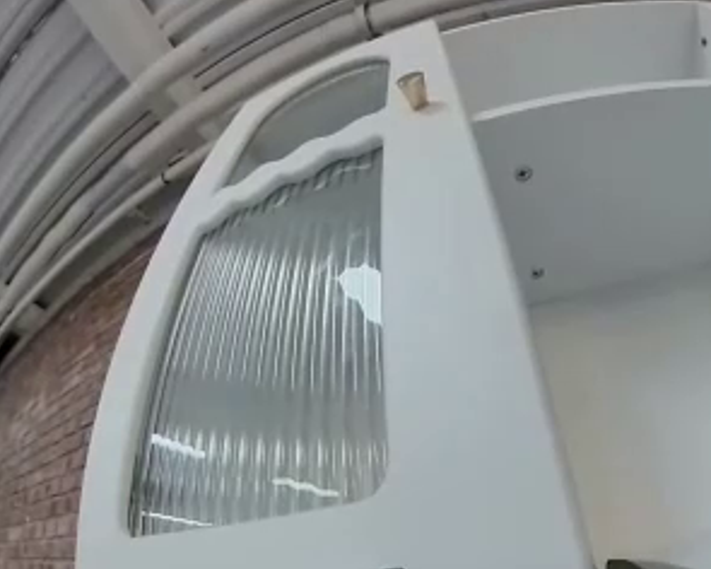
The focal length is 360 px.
Is it the white cabinet door at <483, 423> or the spot at <261, 203> that's farther from the camera? Format: JSON -> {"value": "spot at <261, 203>"}
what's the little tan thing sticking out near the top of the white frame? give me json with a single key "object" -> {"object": "knob"}
Which lies at a shorter distance from the camera: the spot at <627, 121> or the spot at <591, 411>? Format: JSON -> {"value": "spot at <627, 121>"}
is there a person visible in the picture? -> no, there's nobody in view.
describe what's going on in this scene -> a white cabinet is seen from below with its door open, showing a pale, empty-looking interior. the door has glass panes, the lower one ribbed, with a wavy bar between them and a small knob near the top. behind it there's a brick wall and a ceiling with pipes or ducts running along it.
From this vantage point, how far off is the small pale knob at <415, 90>? Measure in inches. Format: JSON -> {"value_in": 10.2}
please estimate depth for the spot at <495, 259>
Measure in inches. Format: JSON -> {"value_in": 4.9}
